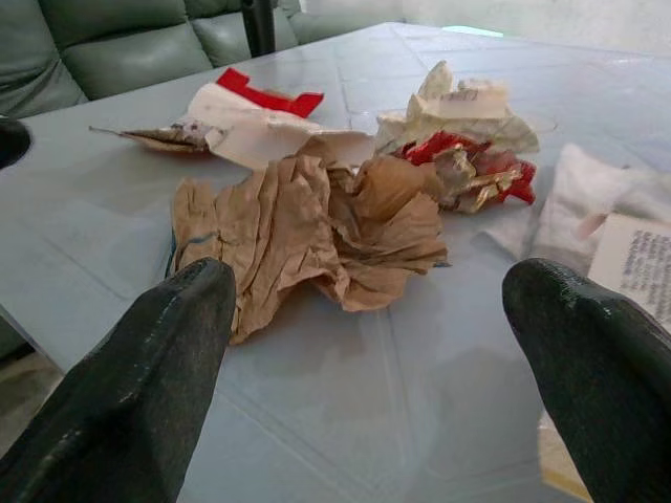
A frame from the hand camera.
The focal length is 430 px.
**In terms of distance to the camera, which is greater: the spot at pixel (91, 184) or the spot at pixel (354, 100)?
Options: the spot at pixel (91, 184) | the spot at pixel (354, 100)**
the spot at pixel (354, 100)

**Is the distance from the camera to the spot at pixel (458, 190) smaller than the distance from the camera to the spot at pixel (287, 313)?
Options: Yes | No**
No

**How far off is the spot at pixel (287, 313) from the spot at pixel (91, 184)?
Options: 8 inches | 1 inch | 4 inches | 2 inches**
8 inches

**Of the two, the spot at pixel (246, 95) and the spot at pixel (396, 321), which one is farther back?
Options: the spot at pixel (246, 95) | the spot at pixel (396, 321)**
the spot at pixel (246, 95)

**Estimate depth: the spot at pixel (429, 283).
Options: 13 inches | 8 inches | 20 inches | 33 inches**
8 inches

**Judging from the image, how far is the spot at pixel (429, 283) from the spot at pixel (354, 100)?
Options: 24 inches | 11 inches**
11 inches

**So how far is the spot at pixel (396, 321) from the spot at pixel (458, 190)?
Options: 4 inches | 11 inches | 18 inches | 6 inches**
4 inches

